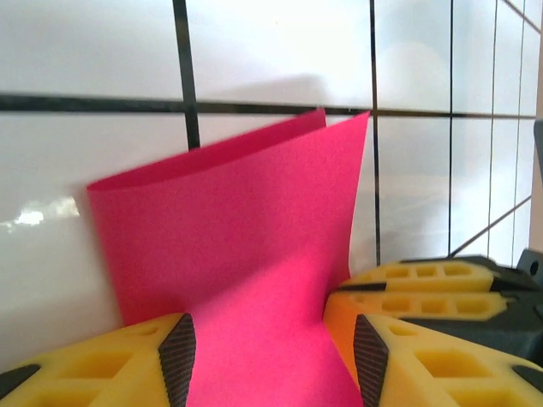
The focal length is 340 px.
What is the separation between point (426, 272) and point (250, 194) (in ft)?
0.305

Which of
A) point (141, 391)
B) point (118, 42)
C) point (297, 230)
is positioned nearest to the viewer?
point (141, 391)

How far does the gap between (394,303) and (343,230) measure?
35 mm

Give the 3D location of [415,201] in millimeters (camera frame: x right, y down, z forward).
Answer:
(85, -1, 200)

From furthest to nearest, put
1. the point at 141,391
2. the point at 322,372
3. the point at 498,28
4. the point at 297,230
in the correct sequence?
the point at 498,28
the point at 322,372
the point at 297,230
the point at 141,391

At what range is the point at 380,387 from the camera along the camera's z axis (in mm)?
74

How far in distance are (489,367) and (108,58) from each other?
104mm

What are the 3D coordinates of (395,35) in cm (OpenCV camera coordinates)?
(6.2, -8.5, 17.0)

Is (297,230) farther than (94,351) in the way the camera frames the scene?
Yes

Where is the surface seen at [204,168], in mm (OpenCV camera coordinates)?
(-19, -10, 96)

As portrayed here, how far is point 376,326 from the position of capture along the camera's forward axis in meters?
0.080

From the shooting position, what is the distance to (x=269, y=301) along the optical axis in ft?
0.385

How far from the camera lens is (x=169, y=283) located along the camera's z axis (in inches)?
3.49

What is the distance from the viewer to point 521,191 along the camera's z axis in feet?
1.305

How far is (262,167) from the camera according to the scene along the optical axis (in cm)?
10.5

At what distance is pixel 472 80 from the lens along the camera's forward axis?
254 mm

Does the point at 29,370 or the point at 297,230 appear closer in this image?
the point at 29,370

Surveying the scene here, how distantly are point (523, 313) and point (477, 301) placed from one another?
14 mm

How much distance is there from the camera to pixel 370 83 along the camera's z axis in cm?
15.7

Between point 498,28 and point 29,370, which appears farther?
point 498,28

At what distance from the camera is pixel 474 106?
0.856ft

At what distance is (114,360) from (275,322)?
2.46 inches

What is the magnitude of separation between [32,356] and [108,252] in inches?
1.05
